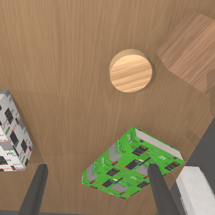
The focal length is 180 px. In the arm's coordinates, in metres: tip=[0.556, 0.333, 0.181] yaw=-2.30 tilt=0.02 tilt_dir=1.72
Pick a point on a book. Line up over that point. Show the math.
Book: pixel (131, 164)
Where the gripper would land: (98, 59)
Gap right in the picture ≈ 0.061 m
Gap up in the picture ≈ -0.194 m
Picture right, in the arm's axes = (cos(yaw), sin(yaw)) = (cos(-2.30), sin(-2.30)) = (-0.666, -0.746)
Picture up, in the arm's axes = (-sin(yaw), cos(yaw)) = (0.746, -0.666)
Move = gap right · picture right + gap up · picture up = 0.061 · (-0.666, -0.746) + (-0.194) · (0.746, -0.666) = (-0.185, 0.084) m
Goal = tip + move = (0.556, 0.333) + (-0.185, 0.084) = (0.371, 0.417) m
Length of the move = √((-0.185)² + 0.084²) = 0.203 m
Already lined up (within 0.02 m)? 0.203 ≥ 0.02, so no
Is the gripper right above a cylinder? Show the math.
Cylinder: pixel (130, 71)
Where the gripper would land: (98, 59)
Gap right in the picture ≈ 0.041 m
Gap up in the picture ≈ -0.007 m
Picture right, in the arm's axes = (cos(yaw), sin(yaw)) = (cos(-2.30), sin(-2.30)) = (-0.666, -0.746)
Picture up, in the arm's axes = (-sin(yaw), cos(yaw)) = (0.746, -0.666)
Move = gap right · picture right + gap up · picture up = 0.041 · (-0.666, -0.746) + (-0.007) · (0.746, -0.666) = (-0.033, -0.026) m
Goal = tip + move = (0.556, 0.333) + (-0.033, -0.026) = (0.523, 0.307) m
Length of the move = √((-0.033)² + (-0.026)²) = 0.042 m
Lined up (within 0.02 m)? 0.042 ≥ 0.02, so no
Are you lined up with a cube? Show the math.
Cube: pixel (198, 50)
Where the gripper would land: (98, 59)
Gap right in the picture ≈ 0.098 m
Gap up in the picture ≈ 0.031 m
Picture right, in the arm's axes = (cos(yaw), sin(yaw)) = (cos(-2.30), sin(-2.30)) = (-0.666, -0.746)
Picture up, in the arm's axes = (-sin(yaw), cos(yaw)) = (0.746, -0.666)
Move = gap right · picture right + gap up · picture up = 0.098 · (-0.666, -0.746) + 0.031 · (0.746, -0.666) = (-0.042, -0.094) m
Goal = tip + move = (0.556, 0.333) + (-0.042, -0.094) = (0.514, 0.239) m
Length of the move = √((-0.042)² + (-0.094)²) = 0.103 m
Lined up (within 0.02 m)? 0.103 ≥ 0.02, so no
